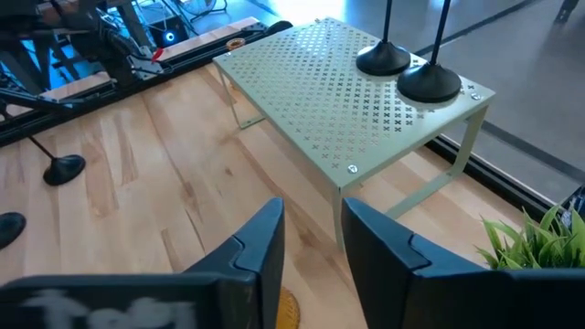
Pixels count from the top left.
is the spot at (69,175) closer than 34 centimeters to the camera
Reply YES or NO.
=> NO.
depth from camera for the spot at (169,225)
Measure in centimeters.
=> 42.5 centimeters.
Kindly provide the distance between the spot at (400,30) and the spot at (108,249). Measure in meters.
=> 2.700 meters.
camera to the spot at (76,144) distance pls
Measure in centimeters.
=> 58.4 centimeters.
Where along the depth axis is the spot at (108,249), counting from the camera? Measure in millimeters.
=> 410 millimeters.
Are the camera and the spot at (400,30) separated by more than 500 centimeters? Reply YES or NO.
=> NO.
